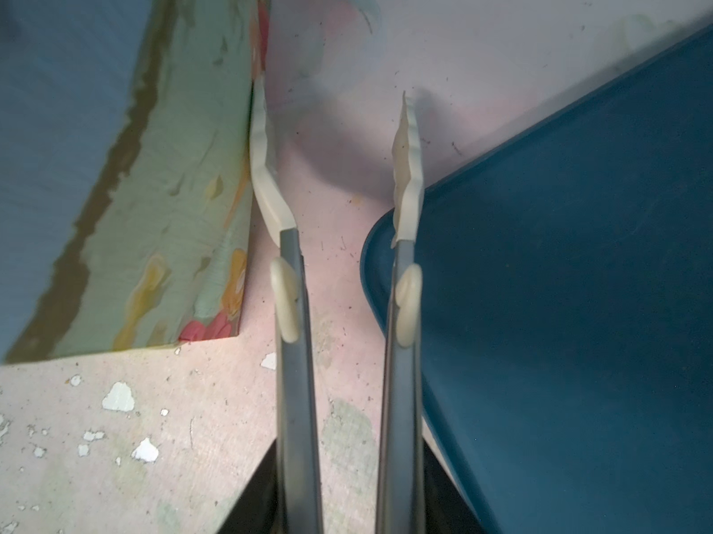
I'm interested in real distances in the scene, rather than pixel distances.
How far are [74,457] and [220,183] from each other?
0.202m

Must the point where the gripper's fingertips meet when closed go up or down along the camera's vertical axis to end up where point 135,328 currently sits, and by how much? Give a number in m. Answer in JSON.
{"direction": "up", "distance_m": 0.035}

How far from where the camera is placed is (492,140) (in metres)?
0.188

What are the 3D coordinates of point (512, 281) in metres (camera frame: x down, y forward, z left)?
(0.008, 0.173, -0.087)

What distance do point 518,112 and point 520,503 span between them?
0.209 m

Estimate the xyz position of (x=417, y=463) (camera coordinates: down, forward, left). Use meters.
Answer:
(0.044, 0.070, -0.014)

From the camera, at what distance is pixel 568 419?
16.5 cm

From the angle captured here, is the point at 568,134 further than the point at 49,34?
Yes

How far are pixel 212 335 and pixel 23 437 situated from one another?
160mm

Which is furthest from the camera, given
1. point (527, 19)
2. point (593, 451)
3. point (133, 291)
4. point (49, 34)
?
point (527, 19)

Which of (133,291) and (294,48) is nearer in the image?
(133,291)

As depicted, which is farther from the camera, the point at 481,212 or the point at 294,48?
the point at 294,48

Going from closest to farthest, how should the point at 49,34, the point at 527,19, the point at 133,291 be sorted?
the point at 49,34 < the point at 133,291 < the point at 527,19

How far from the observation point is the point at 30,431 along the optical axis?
0.592ft

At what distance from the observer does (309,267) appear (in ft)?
0.603

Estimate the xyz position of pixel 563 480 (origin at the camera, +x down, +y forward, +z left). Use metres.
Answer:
(0.108, 0.162, -0.111)

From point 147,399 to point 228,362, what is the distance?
2.24 inches

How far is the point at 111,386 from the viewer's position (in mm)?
181

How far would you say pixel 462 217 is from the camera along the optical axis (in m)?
0.179

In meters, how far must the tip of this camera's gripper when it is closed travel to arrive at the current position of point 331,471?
0.098

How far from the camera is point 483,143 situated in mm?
188

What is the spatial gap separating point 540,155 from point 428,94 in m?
0.074

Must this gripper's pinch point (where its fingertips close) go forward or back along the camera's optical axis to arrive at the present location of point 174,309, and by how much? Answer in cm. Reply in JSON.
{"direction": "forward", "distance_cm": 2.2}

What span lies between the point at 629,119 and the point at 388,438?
0.216 metres

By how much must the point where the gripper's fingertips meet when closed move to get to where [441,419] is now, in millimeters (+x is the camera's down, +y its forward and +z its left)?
(26, 76, -52)

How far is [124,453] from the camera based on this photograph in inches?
6.96

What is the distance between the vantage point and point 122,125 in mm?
64
